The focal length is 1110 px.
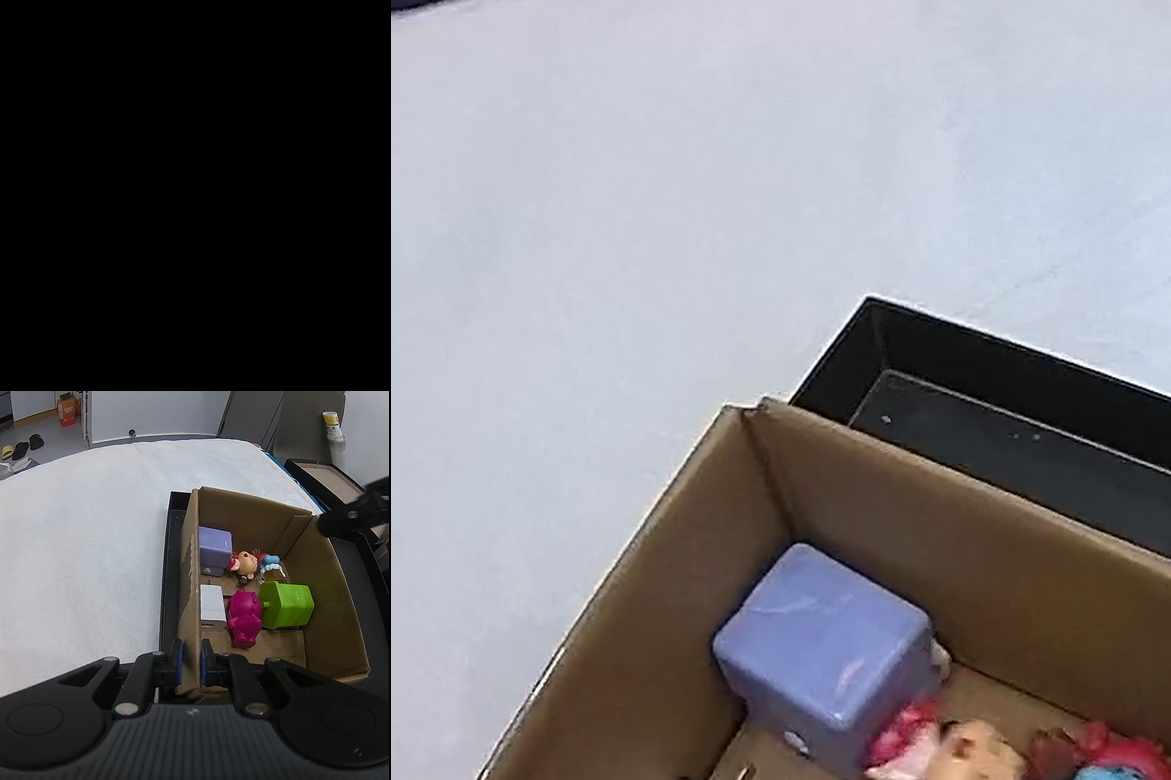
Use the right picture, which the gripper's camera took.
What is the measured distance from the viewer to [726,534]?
26.9cm

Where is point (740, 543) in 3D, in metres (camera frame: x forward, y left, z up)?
(0.275, 0.010, -0.038)

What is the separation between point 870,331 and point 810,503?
0.105 meters

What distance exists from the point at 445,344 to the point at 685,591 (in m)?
0.211

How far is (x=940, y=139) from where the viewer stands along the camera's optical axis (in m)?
0.434

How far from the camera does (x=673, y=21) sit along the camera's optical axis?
51.0cm

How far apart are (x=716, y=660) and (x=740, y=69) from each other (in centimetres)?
29.0

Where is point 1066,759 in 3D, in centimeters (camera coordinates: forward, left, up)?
(26.6, -7.2, -9.4)

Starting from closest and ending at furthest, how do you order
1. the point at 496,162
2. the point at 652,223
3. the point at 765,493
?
the point at 765,493 → the point at 652,223 → the point at 496,162

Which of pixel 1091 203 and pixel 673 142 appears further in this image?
pixel 673 142

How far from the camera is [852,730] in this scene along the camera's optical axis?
25.8cm

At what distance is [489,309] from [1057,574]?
27.5 cm

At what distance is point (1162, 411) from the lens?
1.045 feet

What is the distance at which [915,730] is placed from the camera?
0.893 ft

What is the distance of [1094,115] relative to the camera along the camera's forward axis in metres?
0.427

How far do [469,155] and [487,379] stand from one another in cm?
13.2

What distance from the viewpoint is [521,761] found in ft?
0.736

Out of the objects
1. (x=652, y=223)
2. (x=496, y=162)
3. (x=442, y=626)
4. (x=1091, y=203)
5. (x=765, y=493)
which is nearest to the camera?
(x=765, y=493)

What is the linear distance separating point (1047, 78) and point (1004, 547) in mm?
270

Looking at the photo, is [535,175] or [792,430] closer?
[792,430]

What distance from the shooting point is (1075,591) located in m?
0.234

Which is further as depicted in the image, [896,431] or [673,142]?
[673,142]

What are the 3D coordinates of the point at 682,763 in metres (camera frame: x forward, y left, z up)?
(0.284, 0.028, -0.097)
